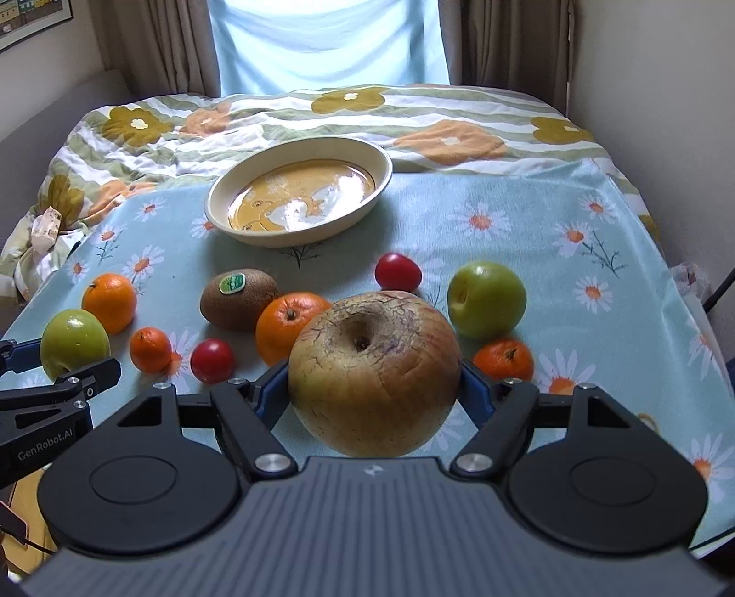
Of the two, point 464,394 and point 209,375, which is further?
point 209,375

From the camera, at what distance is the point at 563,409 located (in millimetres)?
79

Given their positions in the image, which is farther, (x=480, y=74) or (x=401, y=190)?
(x=480, y=74)

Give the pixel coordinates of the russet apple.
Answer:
(375,368)

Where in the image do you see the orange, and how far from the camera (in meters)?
(287, 326), 0.201 meters

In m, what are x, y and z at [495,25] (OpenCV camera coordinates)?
(0.514, -1.066, 1.059)

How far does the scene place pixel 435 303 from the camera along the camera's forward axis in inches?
10.15

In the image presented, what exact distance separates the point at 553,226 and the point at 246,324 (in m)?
0.30

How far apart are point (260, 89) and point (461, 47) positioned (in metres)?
1.01

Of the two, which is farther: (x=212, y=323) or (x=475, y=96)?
(x=475, y=96)

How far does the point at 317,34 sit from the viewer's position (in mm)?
1290

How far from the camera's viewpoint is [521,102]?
3.493 feet

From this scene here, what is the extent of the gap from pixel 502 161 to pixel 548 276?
583mm

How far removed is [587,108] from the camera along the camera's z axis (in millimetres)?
1014

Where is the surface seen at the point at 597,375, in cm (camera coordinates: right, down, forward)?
(16.0, 6.7, 19.8)

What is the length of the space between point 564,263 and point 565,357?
0.10 meters

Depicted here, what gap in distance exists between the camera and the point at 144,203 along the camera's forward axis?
1.379 feet

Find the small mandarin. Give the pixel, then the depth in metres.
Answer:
[150,349], 0.217 metres

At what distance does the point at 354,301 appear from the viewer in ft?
0.42

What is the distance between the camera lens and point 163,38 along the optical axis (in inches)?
42.75
